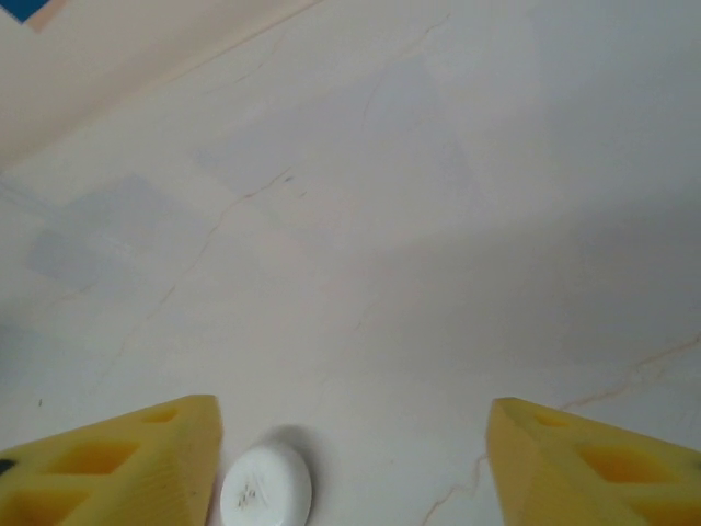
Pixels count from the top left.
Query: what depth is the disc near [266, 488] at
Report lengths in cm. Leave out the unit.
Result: 20.1
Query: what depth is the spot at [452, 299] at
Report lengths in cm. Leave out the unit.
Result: 22.0
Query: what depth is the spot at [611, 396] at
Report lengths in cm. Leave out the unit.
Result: 16.8
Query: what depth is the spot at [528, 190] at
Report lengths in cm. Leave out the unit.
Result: 22.5
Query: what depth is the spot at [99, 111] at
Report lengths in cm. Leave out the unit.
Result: 63.3
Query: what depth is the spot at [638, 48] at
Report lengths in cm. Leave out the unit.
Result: 23.0
